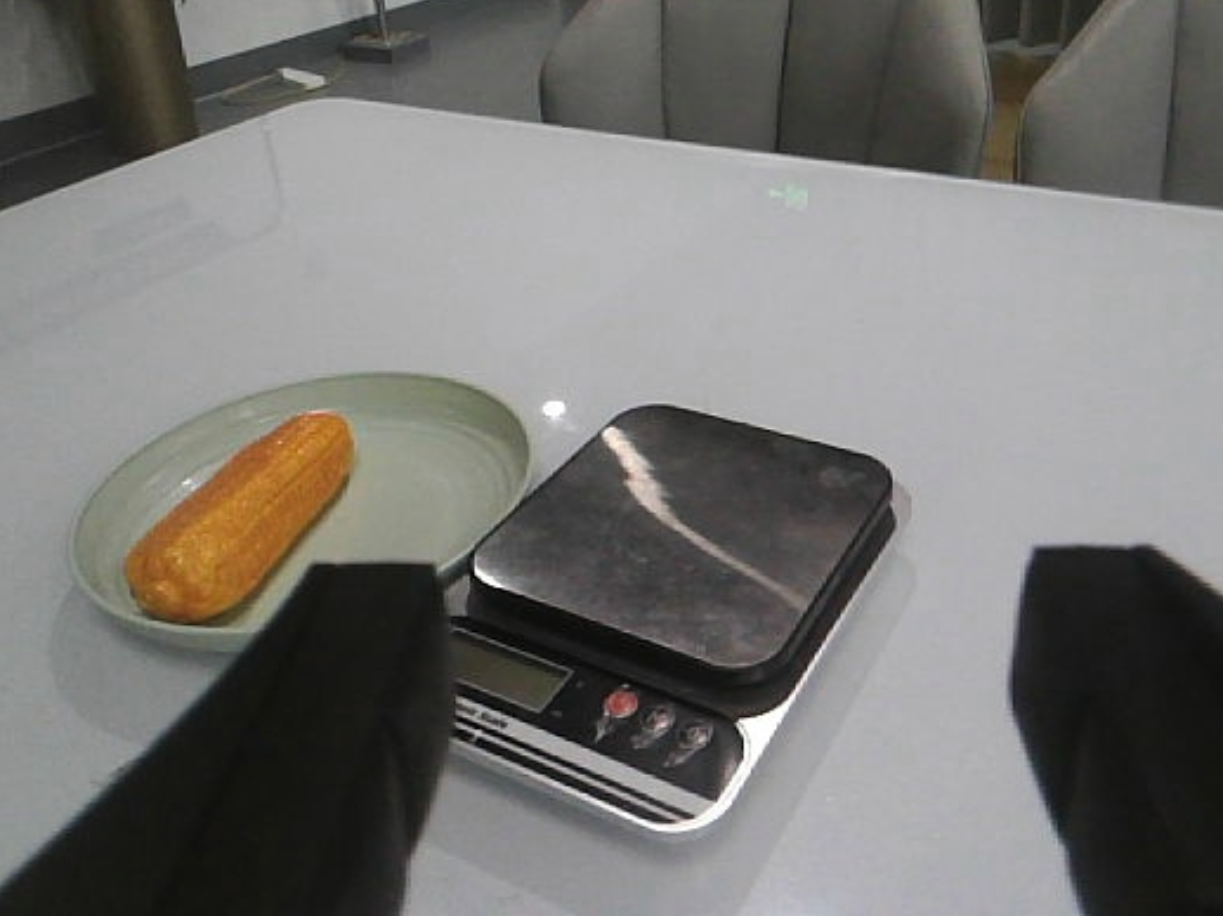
Question: Which is the closer of the two, the scale or the plate?
Answer: the scale

Question: How wide do my fingers need to spread to hold the corn?
Answer: 44 mm

Question: how long the corn in real life
Answer: 123 mm

Question: Estimate the distance that separates the plate at (442, 449) and the corn at (223, 539).
Answer: 127 mm

